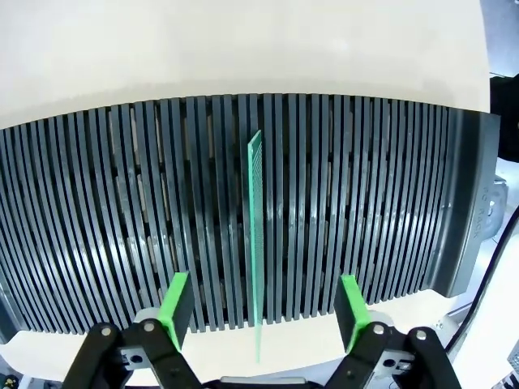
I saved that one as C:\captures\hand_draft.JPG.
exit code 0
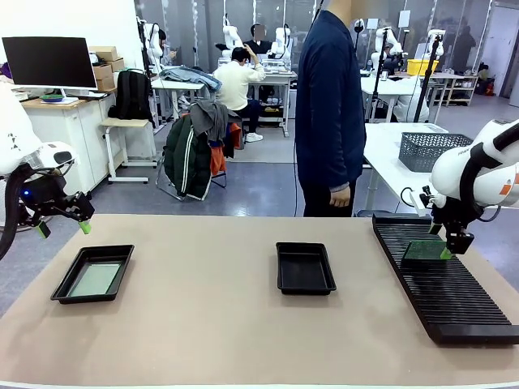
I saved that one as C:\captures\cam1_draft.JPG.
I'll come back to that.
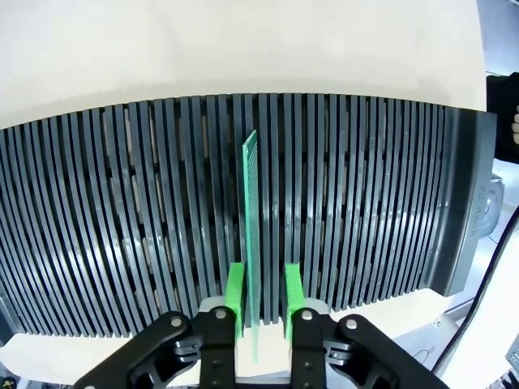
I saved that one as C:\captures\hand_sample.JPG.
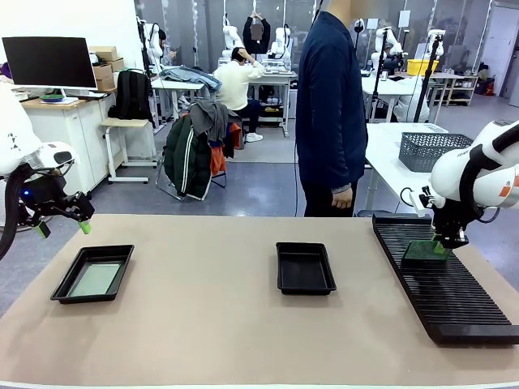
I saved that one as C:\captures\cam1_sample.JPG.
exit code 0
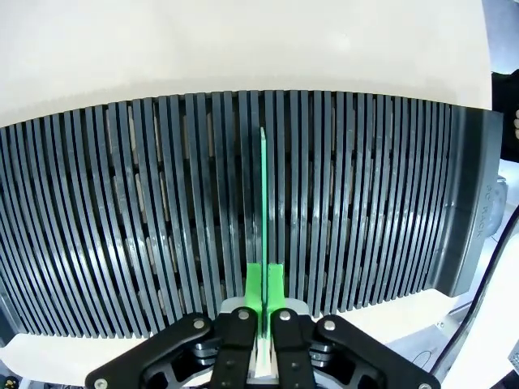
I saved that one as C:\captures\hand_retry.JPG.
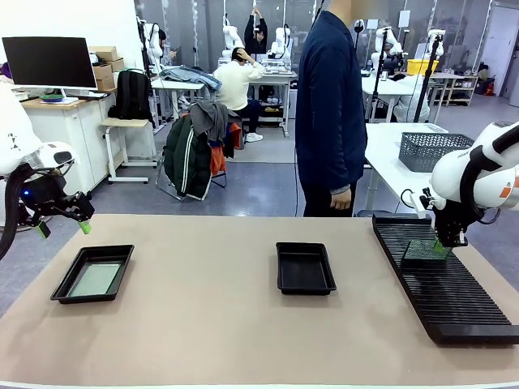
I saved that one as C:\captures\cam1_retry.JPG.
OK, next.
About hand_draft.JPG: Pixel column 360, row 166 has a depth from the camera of 20.0 centimetres.
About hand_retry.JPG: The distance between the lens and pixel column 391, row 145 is 19.6 centimetres.
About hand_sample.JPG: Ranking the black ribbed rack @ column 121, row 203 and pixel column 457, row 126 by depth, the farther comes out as pixel column 457, row 126.
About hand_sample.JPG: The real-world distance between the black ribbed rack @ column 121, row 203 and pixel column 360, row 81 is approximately 19.3 centimetres.
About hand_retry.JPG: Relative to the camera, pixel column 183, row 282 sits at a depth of 19.6 centimetres.
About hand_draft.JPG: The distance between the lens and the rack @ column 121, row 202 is 17.5 centimetres.
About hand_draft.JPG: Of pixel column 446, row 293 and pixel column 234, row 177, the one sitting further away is pixel column 446, row 293.
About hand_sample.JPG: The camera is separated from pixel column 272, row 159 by 18.6 centimetres.
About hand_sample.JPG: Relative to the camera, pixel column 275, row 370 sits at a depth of 27.8 centimetres.
